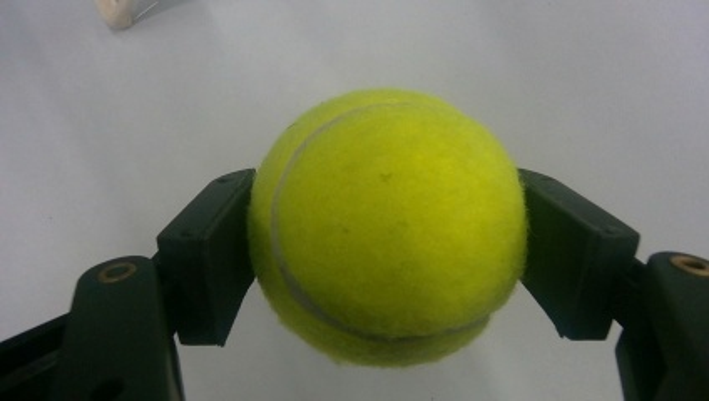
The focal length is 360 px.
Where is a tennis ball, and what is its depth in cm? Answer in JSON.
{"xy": [387, 221], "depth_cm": 7.0}
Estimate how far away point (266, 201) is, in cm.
8.2
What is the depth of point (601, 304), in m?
0.074
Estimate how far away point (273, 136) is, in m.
0.182
